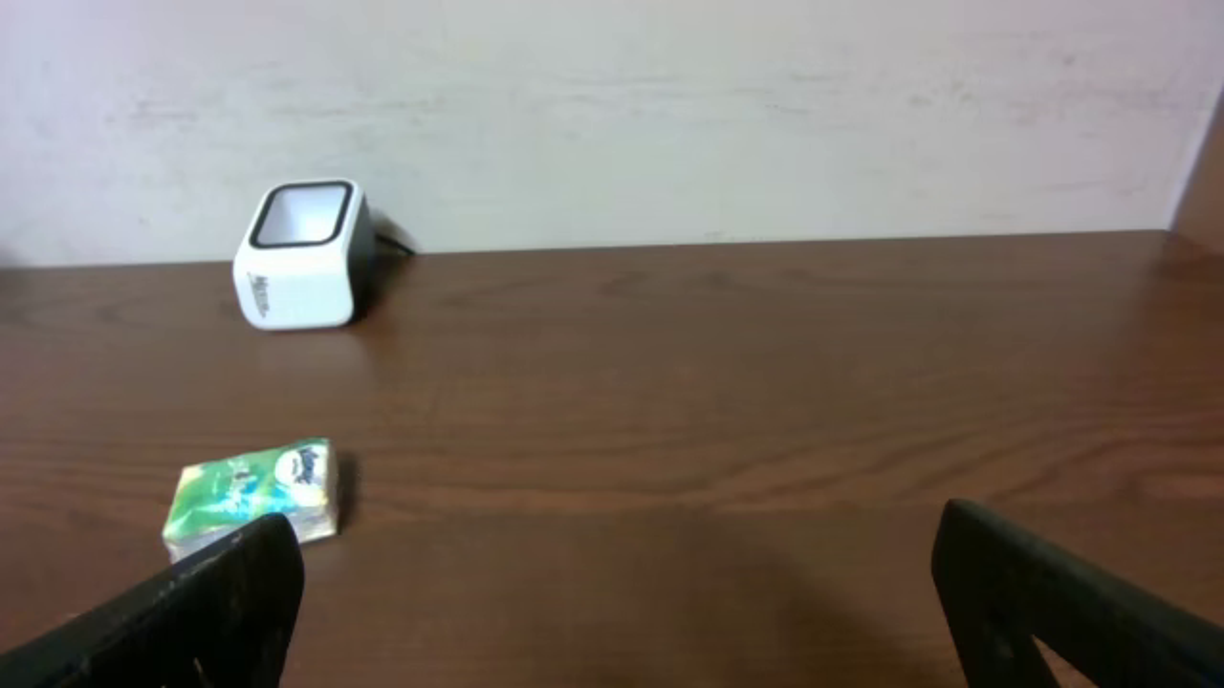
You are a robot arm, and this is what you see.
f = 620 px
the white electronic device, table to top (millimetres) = 86
